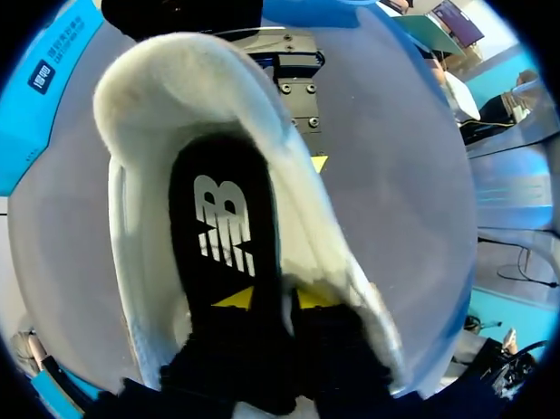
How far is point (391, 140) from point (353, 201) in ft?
0.272

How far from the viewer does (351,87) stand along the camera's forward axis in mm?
161

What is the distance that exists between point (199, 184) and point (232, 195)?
0.066ft

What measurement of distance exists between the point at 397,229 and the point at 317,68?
0.156 m

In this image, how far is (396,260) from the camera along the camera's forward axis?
0.528ft

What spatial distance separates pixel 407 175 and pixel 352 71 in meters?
0.129

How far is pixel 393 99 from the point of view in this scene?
0.557 feet

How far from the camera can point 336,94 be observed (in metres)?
0.158

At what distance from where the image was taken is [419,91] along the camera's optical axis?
180mm

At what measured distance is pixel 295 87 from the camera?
0.089 metres

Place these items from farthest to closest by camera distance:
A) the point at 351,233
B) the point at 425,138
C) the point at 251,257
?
1. the point at 425,138
2. the point at 351,233
3. the point at 251,257

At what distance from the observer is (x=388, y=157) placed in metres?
0.163

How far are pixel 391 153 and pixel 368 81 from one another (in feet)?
0.293

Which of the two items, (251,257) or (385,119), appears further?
(385,119)

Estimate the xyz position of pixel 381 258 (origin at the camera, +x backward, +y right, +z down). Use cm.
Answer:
(-15.8, 9.5, 4.5)

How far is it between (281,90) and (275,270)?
0.101 metres

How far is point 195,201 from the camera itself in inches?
3.95

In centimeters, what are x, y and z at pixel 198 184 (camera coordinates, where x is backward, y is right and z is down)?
(-10.1, -4.6, -1.4)

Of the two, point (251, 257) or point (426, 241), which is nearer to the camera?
point (251, 257)

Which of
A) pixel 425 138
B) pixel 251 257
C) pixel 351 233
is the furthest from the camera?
pixel 425 138

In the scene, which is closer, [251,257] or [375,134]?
[251,257]

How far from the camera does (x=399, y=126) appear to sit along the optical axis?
0.551 feet

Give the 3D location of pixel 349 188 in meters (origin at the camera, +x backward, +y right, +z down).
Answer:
(-0.155, 0.059, -0.018)
